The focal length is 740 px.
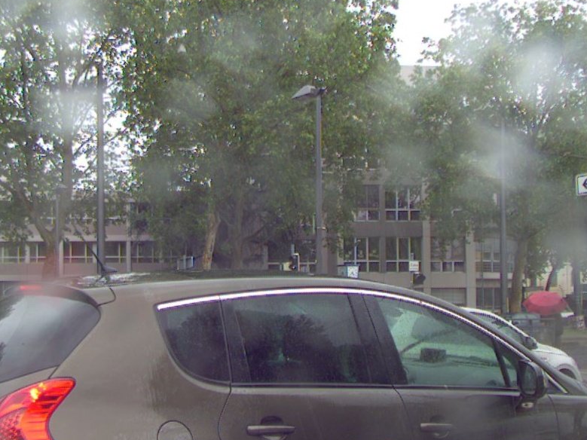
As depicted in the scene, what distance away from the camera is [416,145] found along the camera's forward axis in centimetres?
4701

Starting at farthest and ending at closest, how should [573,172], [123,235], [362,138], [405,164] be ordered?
[123,235] > [405,164] > [362,138] > [573,172]

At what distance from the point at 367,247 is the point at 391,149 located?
18.0 meters

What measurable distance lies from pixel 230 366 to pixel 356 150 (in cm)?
4722

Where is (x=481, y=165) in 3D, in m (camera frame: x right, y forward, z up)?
(11.16, 47.90, 3.08)

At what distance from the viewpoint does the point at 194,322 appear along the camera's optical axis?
2.90 m

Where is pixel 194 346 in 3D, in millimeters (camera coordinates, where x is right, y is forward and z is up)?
(-388, 2842, -474)

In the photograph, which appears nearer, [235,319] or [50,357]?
[50,357]

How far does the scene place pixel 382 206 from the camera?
62531 mm

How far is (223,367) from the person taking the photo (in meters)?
2.92

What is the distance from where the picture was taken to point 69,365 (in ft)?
8.43

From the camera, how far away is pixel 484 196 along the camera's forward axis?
53.9 meters

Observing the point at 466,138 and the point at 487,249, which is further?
the point at 487,249

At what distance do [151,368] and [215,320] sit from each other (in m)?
0.33

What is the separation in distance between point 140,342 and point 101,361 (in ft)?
0.60

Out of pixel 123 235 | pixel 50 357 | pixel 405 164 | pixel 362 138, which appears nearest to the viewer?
pixel 50 357

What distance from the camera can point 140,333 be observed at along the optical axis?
2767mm

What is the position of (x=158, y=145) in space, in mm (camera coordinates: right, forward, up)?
(-8670, 47213, 4539)

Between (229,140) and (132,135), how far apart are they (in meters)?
7.73

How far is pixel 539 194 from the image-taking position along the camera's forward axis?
49340 millimetres

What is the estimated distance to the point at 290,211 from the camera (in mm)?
45174

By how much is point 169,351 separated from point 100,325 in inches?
10.9

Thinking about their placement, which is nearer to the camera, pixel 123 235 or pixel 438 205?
pixel 438 205
